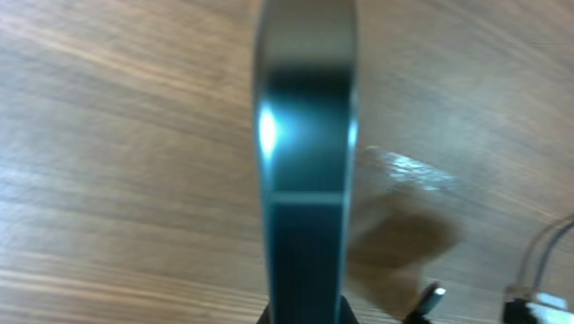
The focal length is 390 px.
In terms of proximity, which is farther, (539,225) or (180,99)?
(539,225)

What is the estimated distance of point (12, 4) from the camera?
185mm

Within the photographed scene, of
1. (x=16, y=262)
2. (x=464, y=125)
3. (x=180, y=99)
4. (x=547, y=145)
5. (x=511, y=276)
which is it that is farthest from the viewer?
(x=511, y=276)

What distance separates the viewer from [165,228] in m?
0.251

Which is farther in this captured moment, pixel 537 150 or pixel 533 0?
pixel 537 150

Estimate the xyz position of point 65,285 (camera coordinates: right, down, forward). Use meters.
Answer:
(-0.142, 0.079, 0.254)

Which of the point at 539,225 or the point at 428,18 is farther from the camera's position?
the point at 539,225

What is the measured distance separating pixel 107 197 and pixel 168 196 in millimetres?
34

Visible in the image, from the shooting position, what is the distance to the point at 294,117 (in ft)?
0.146

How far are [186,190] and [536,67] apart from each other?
249mm

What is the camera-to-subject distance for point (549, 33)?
0.250 metres

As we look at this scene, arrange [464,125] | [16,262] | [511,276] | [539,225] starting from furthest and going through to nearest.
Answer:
[511,276], [539,225], [464,125], [16,262]

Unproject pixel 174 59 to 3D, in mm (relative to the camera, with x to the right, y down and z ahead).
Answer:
(-59, -53, 209)

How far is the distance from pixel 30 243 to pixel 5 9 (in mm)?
130

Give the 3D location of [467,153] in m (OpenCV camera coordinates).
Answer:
(0.133, -0.007, 0.279)

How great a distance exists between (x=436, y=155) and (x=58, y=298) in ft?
0.897

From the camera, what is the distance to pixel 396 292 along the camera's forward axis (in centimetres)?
32.8

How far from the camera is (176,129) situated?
0.225 metres

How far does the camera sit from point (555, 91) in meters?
0.272

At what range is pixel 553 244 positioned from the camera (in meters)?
0.348

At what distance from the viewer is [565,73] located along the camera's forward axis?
267 millimetres

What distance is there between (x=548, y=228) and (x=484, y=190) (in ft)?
0.320

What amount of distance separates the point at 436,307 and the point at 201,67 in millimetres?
297
